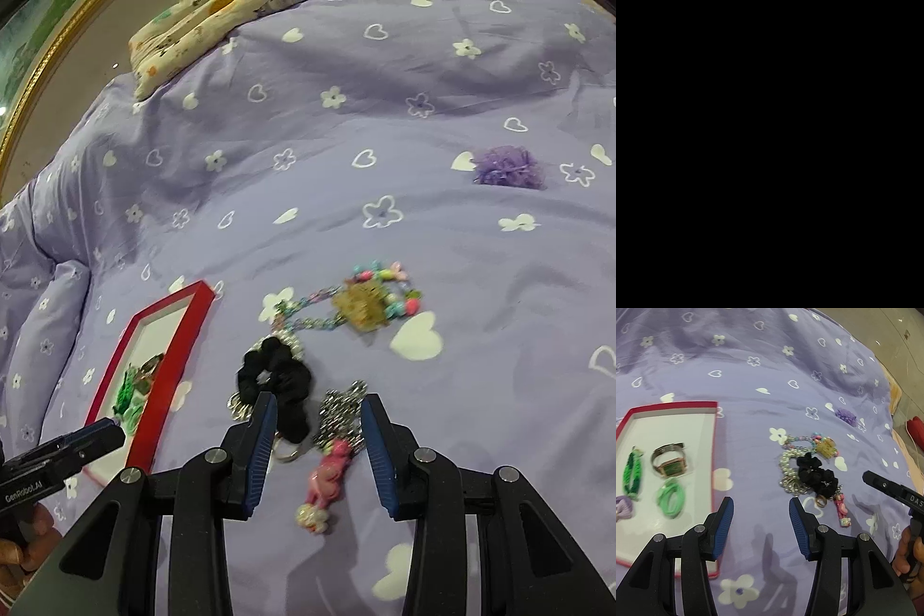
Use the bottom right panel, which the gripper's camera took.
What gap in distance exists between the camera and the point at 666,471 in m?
0.163

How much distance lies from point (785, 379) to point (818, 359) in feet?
0.607

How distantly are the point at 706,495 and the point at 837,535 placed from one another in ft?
0.531

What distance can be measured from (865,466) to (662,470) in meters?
0.422

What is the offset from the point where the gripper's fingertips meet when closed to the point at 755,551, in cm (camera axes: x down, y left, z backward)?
(6.9, 0.7, -1.9)

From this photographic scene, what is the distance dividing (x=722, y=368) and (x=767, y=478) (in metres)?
0.342

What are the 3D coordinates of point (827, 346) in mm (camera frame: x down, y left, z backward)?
(-452, -232, -406)

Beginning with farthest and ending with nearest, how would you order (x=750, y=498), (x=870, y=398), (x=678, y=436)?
(x=870, y=398) → (x=678, y=436) → (x=750, y=498)

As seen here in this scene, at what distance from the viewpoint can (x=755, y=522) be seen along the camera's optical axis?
17.3 cm

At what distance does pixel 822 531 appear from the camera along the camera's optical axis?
0.243 feet

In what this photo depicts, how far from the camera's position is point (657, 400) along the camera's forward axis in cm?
24.9

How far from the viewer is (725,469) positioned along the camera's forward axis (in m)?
0.208

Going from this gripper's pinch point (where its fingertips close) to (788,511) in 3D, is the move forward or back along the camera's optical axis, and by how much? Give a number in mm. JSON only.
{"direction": "forward", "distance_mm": 66}

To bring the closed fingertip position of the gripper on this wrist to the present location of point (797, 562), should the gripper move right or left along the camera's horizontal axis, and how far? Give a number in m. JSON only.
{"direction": "right", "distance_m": 0.043}

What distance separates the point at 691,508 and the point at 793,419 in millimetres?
277

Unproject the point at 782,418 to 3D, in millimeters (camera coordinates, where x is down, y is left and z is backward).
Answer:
(-96, -28, -314)

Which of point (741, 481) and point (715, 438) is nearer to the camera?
point (741, 481)

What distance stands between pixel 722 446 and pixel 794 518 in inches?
6.95

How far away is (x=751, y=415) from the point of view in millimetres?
293

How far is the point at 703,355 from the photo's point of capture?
32.3 centimetres

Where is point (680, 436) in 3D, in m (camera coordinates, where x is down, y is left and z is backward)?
(-0.045, 0.157, -0.219)

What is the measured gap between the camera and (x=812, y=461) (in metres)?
0.230

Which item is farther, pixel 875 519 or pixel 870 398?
pixel 870 398

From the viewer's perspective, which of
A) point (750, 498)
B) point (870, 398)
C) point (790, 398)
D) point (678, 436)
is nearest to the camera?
point (750, 498)

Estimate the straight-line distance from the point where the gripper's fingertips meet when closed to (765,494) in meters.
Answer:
0.074

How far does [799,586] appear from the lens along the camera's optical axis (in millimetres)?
120

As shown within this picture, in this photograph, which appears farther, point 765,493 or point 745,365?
point 745,365
